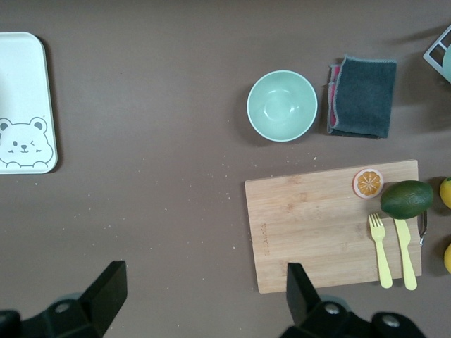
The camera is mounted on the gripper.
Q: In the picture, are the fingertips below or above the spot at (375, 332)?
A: The fingertips appear above the spot at (375, 332) in the picture.
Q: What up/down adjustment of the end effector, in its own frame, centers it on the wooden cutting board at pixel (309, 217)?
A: Go 3.0 in down.
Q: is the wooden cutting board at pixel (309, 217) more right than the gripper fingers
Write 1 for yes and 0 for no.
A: 1
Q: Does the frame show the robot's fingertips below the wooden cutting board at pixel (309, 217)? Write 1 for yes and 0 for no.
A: 1.
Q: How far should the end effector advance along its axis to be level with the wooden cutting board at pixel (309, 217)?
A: Close to 14.2 in.
